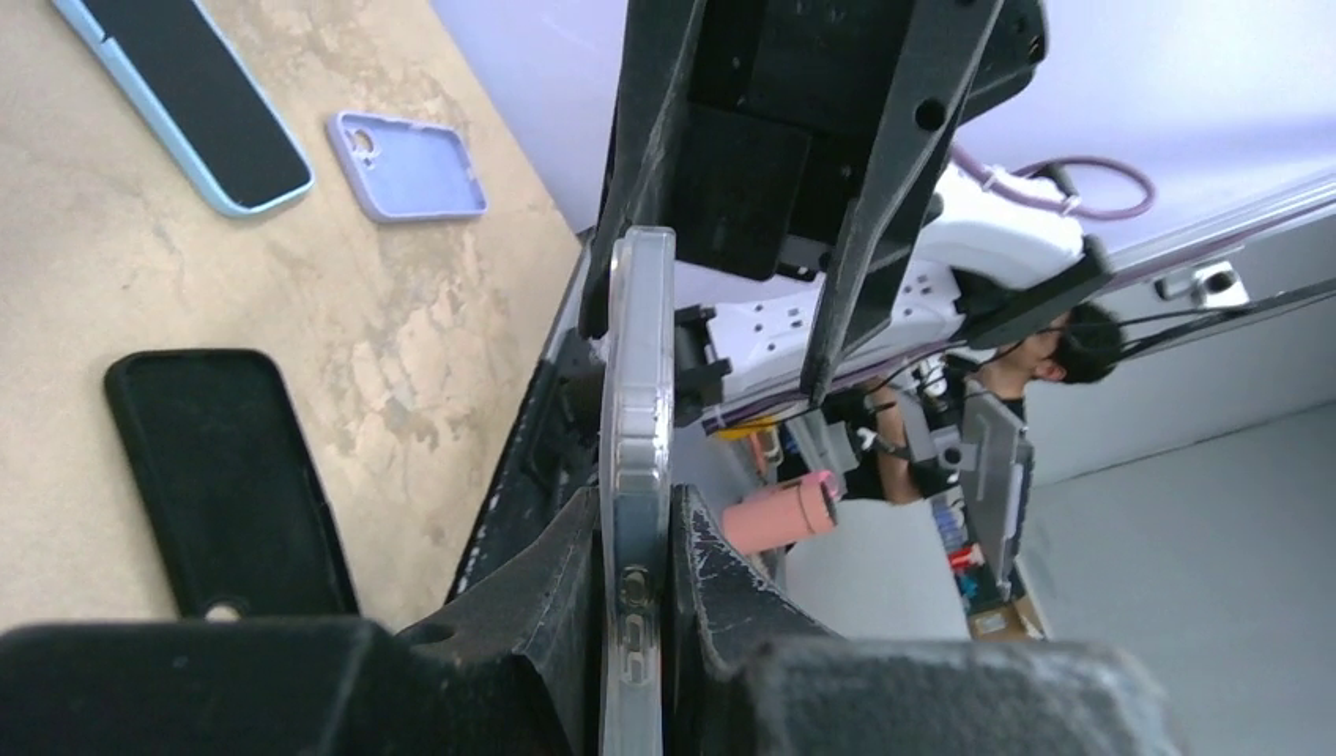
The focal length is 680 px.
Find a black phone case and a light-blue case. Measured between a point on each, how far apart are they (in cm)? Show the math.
Black phone case: pixel (202, 408), depth ≈ 29.8 cm
Light-blue case: pixel (126, 82), depth ≈ 31.3 cm
Offset across the image ≈ 15.9 cm
Depth offset = 31.3 - 29.8 = 1.5 cm
Total distance = sqrt(offset across the image^2 + depth offset^2) = sqrt(15.9^2 + 1.5^2) = 16.0 cm
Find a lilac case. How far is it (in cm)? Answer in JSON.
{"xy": [405, 161], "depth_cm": 50.2}
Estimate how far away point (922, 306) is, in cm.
51.3
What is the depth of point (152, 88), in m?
0.318
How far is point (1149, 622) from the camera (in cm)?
281.1
